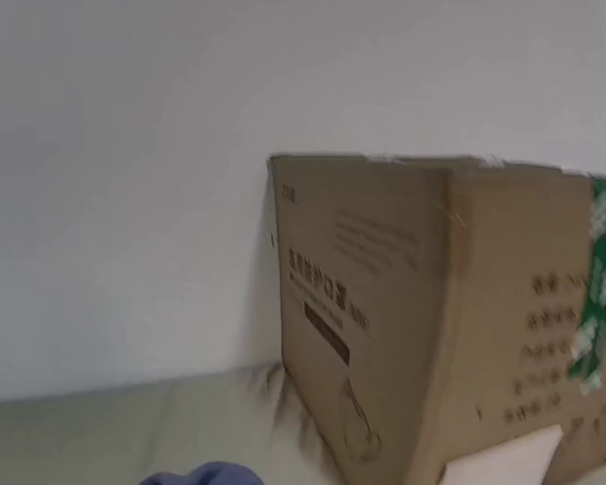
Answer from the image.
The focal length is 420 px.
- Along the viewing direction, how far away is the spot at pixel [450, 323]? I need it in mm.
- Its depth is about 405 mm.
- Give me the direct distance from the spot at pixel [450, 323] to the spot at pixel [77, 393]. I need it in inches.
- Looks like 33.3 in.
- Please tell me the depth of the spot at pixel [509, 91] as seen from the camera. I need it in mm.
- Roughly 1083 mm.
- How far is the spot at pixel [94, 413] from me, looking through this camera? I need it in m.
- Somewhere near 0.770 m.
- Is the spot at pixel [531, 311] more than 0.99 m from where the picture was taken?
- No.
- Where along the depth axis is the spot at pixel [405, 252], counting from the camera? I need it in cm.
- Its depth is about 45.5 cm.
